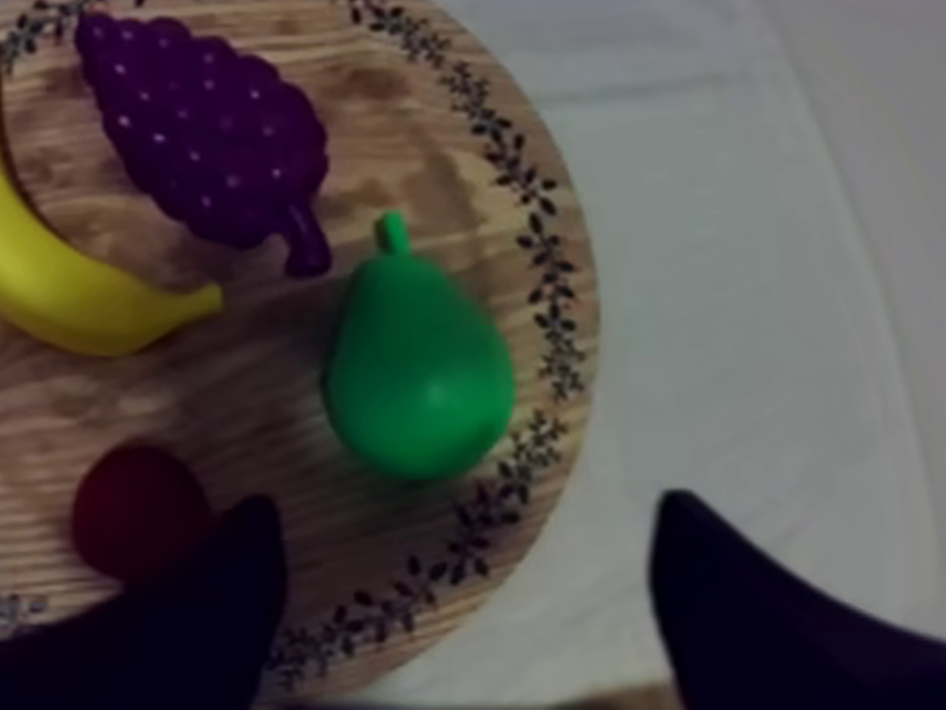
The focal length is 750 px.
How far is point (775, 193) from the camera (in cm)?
37.8
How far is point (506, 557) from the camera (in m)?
0.276
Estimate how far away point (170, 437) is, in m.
0.243
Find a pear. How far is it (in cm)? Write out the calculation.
Location: (420, 383)
Opposite edges: (347, 301), (483, 455)
Apparent size = √((483 − 347)² + (455 − 301)²) = 205 px
Actual size ≈ 6.8 cm
Distance = focal length × actual size ÷ apparent size = 750 × 6.8 ÷ 205 = 24.9 cm
